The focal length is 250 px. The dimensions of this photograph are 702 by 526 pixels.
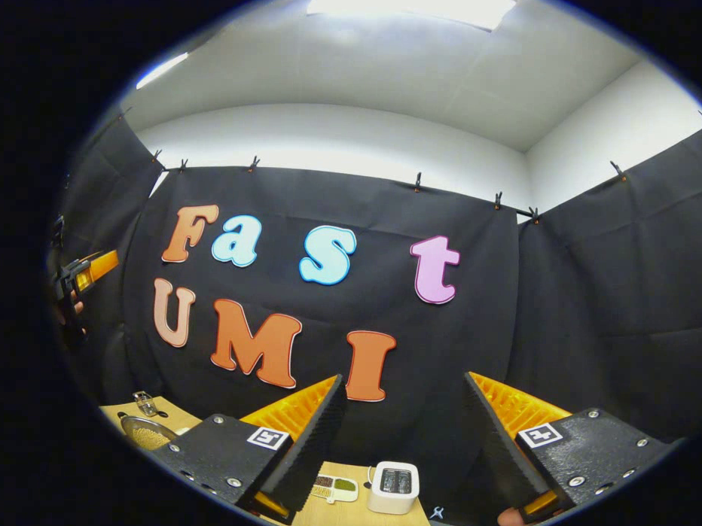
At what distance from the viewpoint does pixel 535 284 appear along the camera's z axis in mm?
684

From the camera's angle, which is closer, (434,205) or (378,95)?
(434,205)

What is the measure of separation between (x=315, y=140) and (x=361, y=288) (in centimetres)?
190.4

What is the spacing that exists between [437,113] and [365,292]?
241.6 centimetres

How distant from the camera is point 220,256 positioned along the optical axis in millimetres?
881

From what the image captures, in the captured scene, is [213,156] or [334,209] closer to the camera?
[334,209]

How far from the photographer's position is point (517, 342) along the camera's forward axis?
65.7cm

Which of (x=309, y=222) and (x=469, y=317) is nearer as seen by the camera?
(x=469, y=317)

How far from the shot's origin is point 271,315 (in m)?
0.828

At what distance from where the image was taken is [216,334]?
0.830 meters

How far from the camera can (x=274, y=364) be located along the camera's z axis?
0.786 metres

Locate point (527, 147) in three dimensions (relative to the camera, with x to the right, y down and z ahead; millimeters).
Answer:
(1983, -1626, 1997)

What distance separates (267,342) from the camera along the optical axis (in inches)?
31.63

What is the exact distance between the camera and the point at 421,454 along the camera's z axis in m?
0.619

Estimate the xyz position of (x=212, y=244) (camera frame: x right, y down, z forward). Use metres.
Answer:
(-0.584, -0.091, 0.893)

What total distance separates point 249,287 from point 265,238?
0.217m

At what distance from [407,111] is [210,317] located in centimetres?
268.5

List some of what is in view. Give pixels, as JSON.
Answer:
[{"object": "boxy white toaster", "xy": [393, 487]}, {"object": "pale wooden table", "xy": [341, 521]}, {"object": "small flat white tray", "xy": [335, 487]}, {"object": "round metal strainer", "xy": [145, 431]}]
